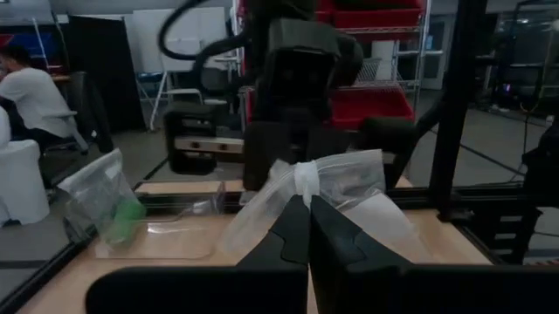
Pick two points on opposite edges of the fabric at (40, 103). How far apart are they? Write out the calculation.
True size: about 32.7 cm
Edge pixels: (23, 118), (57, 90)
Size in the image = sqrt((57 - 23)^2 + (118 - 90)^2) = 44 px
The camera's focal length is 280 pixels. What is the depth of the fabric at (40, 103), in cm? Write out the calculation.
Depth = focal length * true size / size in the image = 280 * 32.7 / 44 = 208.1 cm
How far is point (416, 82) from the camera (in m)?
2.01
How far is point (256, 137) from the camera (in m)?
0.20
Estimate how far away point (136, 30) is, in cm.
435.1
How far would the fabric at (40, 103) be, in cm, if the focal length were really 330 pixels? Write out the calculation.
Depth = focal length * true size / size in the image = 330 * 32.7 / 44 = 245.3 cm
